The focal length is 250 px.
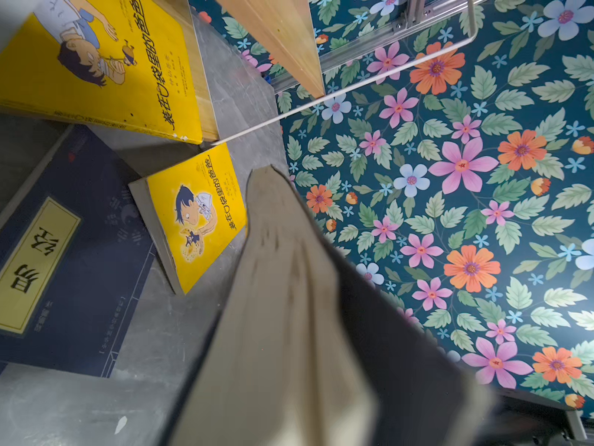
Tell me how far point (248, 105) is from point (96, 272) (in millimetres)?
493

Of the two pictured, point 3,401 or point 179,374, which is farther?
point 179,374

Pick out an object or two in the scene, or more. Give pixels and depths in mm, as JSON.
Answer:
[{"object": "navy book", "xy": [41, 262], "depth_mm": 164}]

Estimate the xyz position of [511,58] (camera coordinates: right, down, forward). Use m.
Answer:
(0.500, -0.361, 0.659)

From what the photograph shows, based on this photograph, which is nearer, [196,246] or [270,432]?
[270,432]

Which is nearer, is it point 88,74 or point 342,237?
point 88,74

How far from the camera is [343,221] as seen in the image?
82.9 cm

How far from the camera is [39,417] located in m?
0.163

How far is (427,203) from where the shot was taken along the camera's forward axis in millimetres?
747

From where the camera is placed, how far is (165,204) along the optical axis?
0.884 ft

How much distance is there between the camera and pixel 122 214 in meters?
0.240

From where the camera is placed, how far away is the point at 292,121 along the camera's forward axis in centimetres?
83.7

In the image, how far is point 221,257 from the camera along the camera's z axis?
15.89 inches

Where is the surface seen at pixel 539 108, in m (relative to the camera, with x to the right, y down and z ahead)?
(0.556, -0.247, 0.653)

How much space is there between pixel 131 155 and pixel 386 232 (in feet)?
2.304

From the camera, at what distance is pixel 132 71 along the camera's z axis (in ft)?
0.762

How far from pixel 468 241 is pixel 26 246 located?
865mm

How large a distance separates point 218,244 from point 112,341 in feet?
0.608
